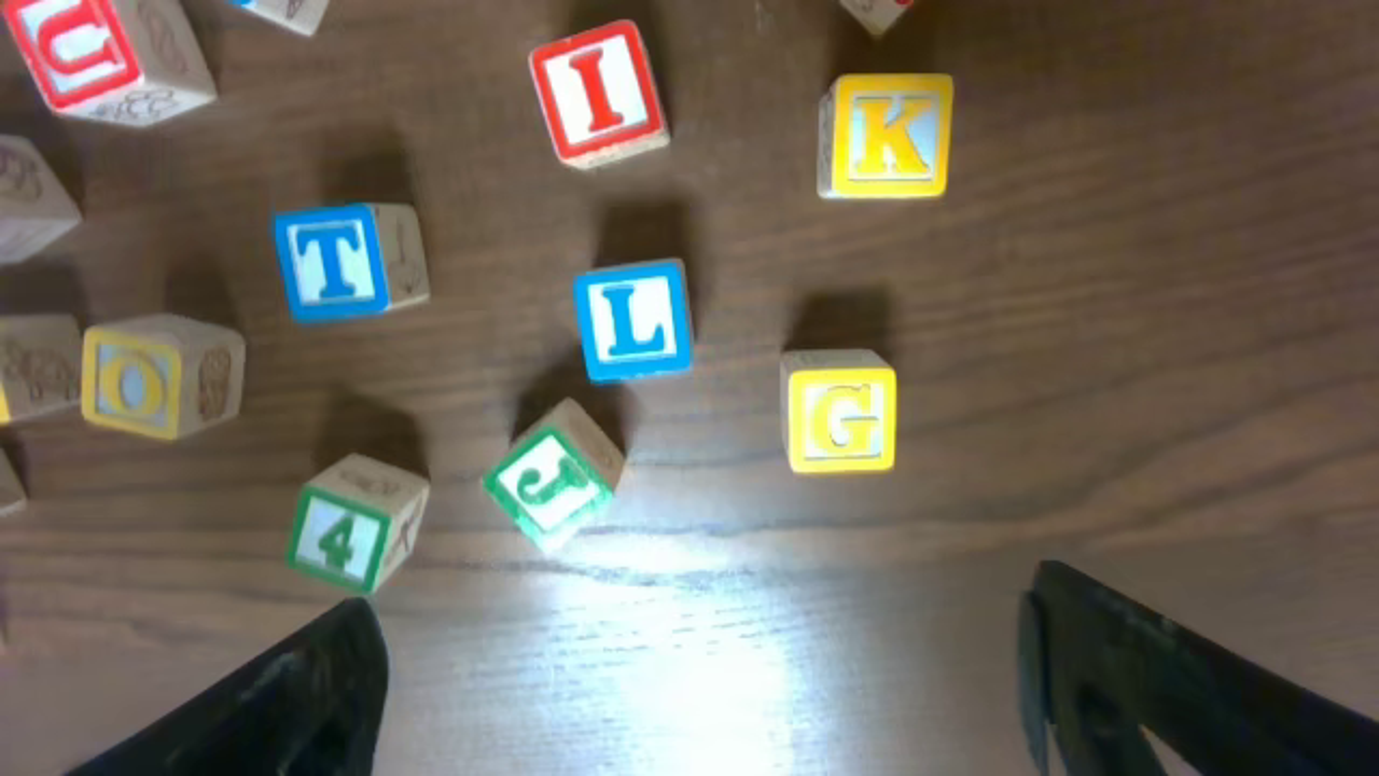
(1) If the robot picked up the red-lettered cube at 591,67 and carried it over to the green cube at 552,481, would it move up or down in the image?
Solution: Down
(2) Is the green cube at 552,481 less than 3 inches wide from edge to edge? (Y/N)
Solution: Y
